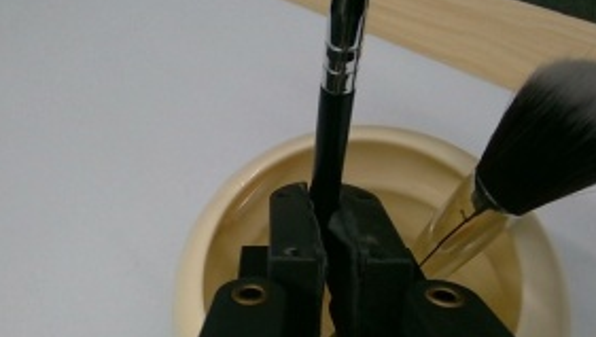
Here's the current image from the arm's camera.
Prompt: Depth comparison between pixel (416, 39) and pixel (544, 83): which is farther?
Response: pixel (416, 39)

Prompt: depth of pixel (41, 126) relative to pixel (255, 140), how much more
Answer in inches. Just the number.
Response: 1.7

Prompt: What distance is pixel (535, 58) from the camera at in inches? Just the number.
Response: 11.8

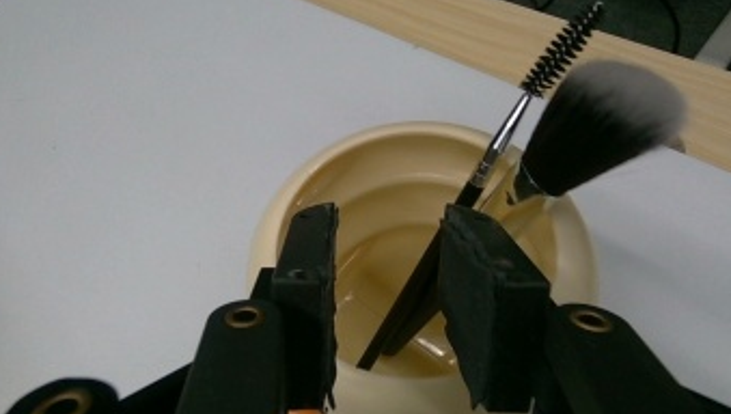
Prompt: Depth comparison between pixel (389, 108) and pixel (287, 285): which is farther?
Response: pixel (389, 108)

Prompt: depth of pixel (719, 264) relative to pixel (425, 152), how much more
Answer in inches. Just the number.
Response: 2.1

Prompt: What distance is pixel (1, 184) from the camera at in inches? Just the number.
Response: 12.2

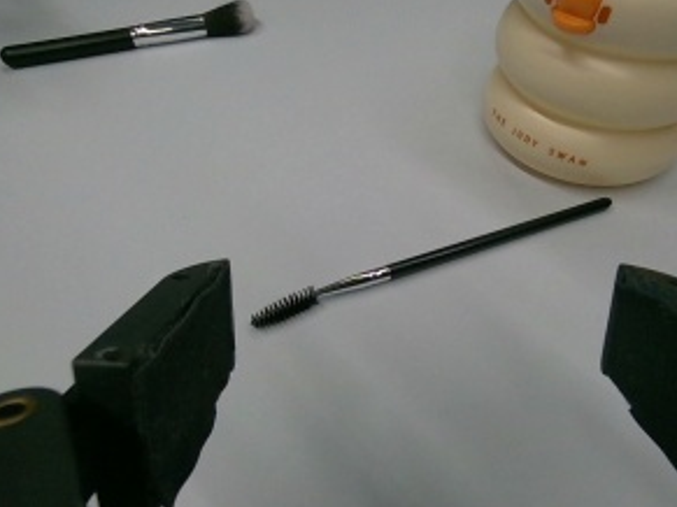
Prompt: Depth comparison between pixel (592, 59) and pixel (170, 375): which is farther?
Response: pixel (592, 59)

Prompt: depth of pixel (252, 119) relative to pixel (631, 175), how much more
Answer in inches. Just the number.
Response: 2.3

Prompt: What distance is pixel (233, 433) from the camera at in inches? Just the number.
Response: 6.5

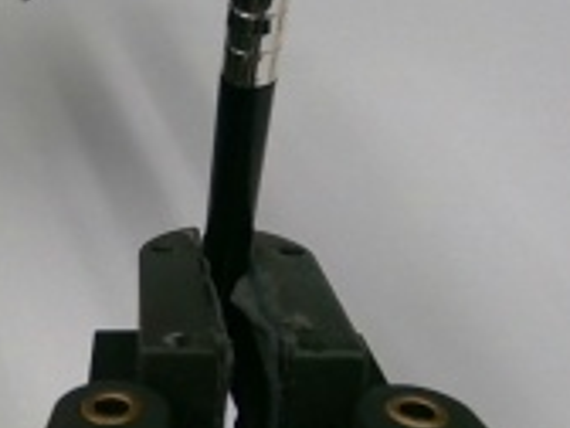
Prompt: Depth comparison between pixel (259, 96) and pixel (398, 123): which is farther?
Response: pixel (398, 123)

Prompt: depth of pixel (273, 185) relative to pixel (239, 69), how much more
Answer in inches. Just the number.
Response: 7.7

Prompt: What distance is pixel (157, 310) from the camera at in inches? Just the number.
Response: 3.3

